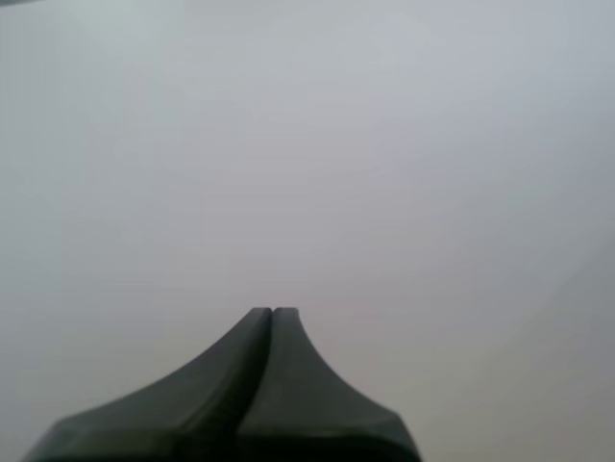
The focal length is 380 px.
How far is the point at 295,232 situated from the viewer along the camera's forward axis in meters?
0.451

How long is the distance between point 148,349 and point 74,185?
216 mm

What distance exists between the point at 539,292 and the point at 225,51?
49.2 cm

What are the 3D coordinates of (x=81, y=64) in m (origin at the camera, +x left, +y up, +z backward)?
(0.282, 0.201, -0.447)

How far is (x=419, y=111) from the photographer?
449 millimetres

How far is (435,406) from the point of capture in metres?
0.484

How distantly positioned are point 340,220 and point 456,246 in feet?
0.487

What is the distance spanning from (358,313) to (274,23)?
0.371m

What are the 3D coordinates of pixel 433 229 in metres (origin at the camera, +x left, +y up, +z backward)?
(-0.146, 0.001, -0.458)

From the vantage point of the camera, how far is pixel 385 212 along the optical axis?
453 millimetres

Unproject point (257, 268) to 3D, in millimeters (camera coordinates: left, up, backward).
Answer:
(69, -46, -452)

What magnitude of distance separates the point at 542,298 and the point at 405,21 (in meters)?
0.390

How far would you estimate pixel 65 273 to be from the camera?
17.46 inches

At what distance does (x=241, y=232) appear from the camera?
44.8cm

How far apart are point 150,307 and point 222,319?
0.088 m

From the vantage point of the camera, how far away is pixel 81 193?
1.440 ft

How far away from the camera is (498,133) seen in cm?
45.5

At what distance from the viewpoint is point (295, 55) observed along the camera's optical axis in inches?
17.45
